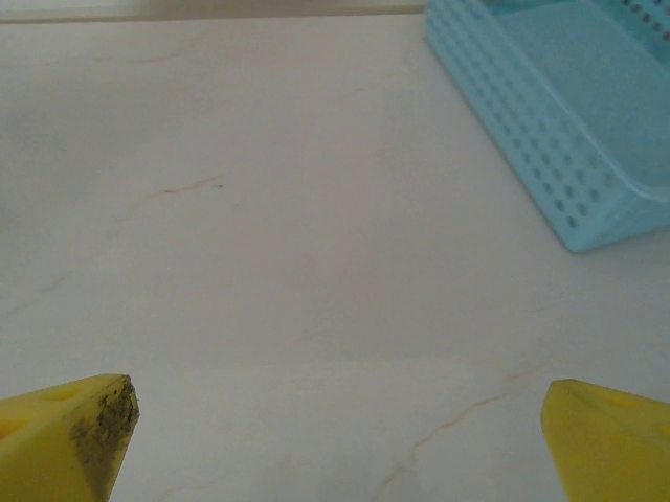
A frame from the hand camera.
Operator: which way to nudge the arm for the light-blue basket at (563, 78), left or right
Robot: right
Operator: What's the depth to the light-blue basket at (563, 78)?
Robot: about 37.2cm
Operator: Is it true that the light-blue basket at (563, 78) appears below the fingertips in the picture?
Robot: no
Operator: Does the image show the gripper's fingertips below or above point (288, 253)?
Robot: below
